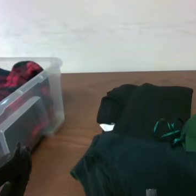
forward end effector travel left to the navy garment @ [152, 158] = 12 cm.
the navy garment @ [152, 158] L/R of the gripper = Right.
